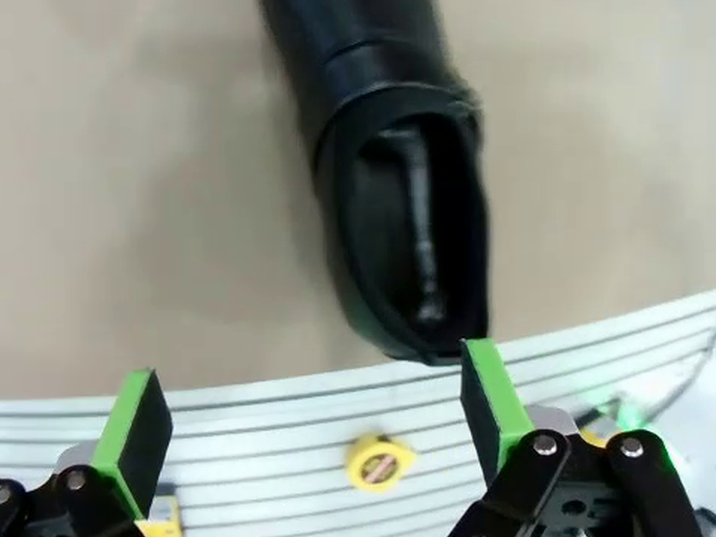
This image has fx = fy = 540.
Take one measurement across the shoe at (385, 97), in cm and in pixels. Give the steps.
Actual size ≈ 6.8 cm
Edge pixels: (299, 120), (459, 79)
Apparent size = sqrt((459 - 299)^2 + (120 - 79)^2) = 165 px
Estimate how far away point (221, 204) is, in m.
0.286
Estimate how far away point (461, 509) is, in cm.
55.7
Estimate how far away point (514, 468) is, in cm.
9.0
